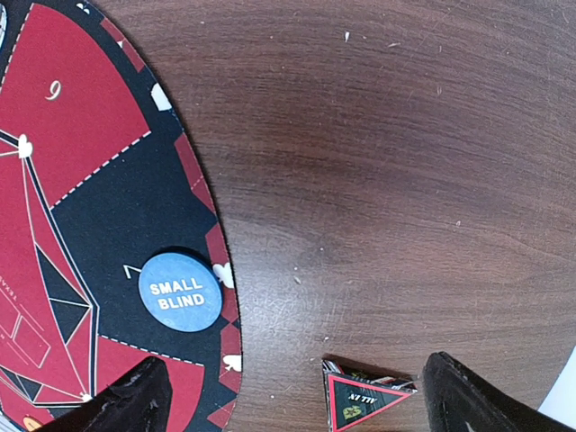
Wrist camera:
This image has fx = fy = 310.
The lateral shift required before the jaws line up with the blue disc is 6 centimeters to the left.
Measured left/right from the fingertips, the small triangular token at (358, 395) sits 4 centimeters to the right.
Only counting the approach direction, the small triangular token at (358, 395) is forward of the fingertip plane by 4 centimeters.
